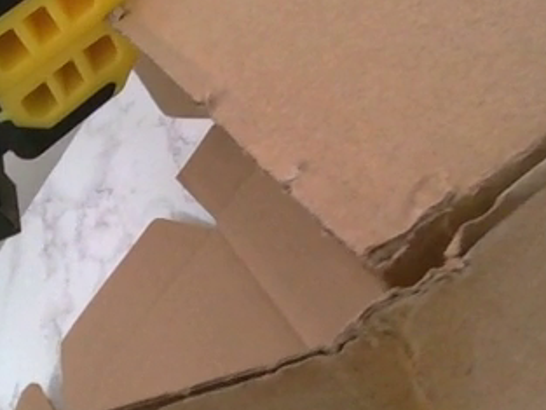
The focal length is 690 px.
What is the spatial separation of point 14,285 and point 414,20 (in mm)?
541

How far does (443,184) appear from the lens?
0.285 feet

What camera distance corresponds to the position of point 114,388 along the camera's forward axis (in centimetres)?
38.7

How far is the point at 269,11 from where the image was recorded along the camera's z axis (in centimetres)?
14.4

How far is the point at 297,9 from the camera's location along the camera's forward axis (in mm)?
138

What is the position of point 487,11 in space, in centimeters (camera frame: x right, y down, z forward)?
(3.1, -2.8, 10.5)

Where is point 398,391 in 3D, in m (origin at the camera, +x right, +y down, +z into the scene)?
(0.015, 0.023, 0.084)

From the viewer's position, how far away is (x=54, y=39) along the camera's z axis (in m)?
0.19

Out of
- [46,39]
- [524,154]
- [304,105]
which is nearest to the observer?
[524,154]

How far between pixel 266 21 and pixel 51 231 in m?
0.48

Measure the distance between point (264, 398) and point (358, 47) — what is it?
0.198 feet

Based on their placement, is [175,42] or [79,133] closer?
[175,42]

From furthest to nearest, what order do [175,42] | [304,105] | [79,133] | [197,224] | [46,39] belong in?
[79,133]
[197,224]
[46,39]
[175,42]
[304,105]

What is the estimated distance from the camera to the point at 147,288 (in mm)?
412

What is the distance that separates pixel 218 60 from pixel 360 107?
0.05 metres

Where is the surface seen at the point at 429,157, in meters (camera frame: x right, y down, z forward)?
(0.020, -0.006, 0.091)

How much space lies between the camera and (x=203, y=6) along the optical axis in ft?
0.54

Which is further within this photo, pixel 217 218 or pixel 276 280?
pixel 217 218

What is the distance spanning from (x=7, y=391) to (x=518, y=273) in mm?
489

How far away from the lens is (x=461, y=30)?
10.5 cm

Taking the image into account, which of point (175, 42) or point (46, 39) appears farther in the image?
point (46, 39)

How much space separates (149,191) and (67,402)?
0.16 meters

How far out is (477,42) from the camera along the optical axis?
0.333 ft
